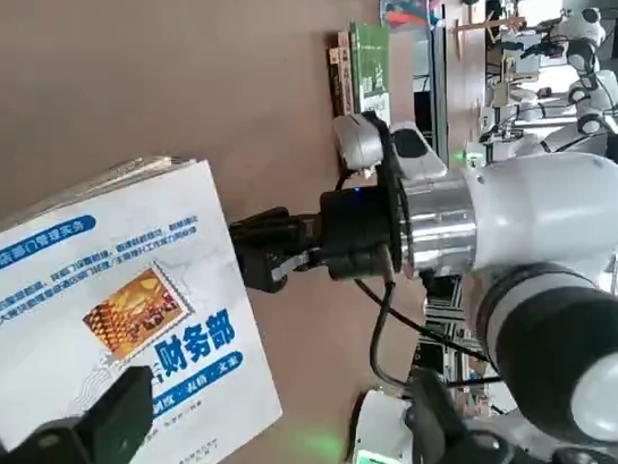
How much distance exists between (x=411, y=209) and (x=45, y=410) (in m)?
0.26

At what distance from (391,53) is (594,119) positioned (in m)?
1.60

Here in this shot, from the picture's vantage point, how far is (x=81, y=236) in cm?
23.8

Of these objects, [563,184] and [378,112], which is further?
[378,112]

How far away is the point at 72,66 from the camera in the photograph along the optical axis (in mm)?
284

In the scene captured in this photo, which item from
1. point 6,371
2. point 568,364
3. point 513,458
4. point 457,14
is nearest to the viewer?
point 513,458

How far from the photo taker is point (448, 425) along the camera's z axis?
0.11 m

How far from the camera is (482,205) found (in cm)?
31.8

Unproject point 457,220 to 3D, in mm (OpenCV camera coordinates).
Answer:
(108, -8, 318)

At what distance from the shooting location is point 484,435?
9.9 cm

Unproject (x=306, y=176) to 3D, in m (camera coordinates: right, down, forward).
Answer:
(-0.003, -0.077, 0.612)

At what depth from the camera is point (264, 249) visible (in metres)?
0.35

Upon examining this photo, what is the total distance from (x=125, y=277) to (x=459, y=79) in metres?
2.17

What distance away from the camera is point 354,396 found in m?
0.83

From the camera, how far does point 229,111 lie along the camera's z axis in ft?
1.45

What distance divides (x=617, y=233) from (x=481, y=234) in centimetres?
9.6

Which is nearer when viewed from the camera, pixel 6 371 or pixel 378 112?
pixel 6 371

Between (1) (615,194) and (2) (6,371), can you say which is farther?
(1) (615,194)

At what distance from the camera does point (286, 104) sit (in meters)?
0.55

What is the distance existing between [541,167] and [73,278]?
322 millimetres

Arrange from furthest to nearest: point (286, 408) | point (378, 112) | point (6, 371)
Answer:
point (378, 112), point (286, 408), point (6, 371)

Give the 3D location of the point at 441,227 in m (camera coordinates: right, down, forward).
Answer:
(0.096, -0.003, 0.320)

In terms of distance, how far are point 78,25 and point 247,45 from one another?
0.693ft
